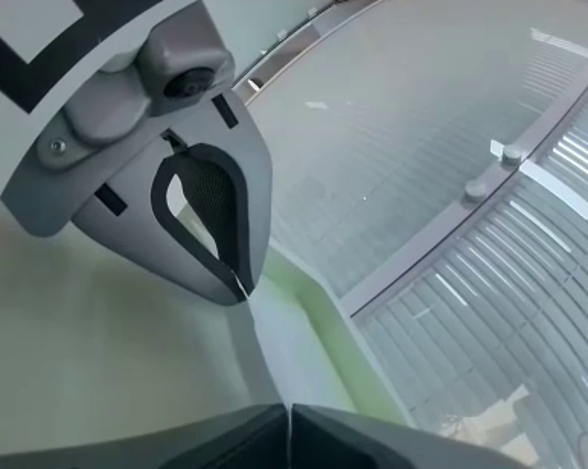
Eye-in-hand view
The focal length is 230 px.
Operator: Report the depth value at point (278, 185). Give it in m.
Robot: 0.597 meters
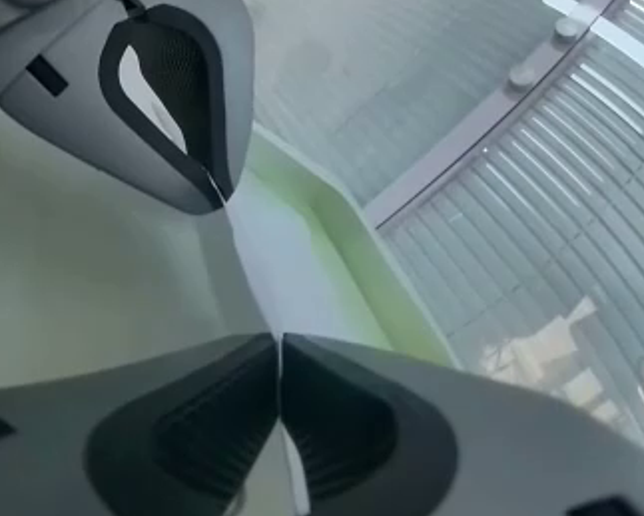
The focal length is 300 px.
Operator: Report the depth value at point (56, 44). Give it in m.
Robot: 0.049 meters
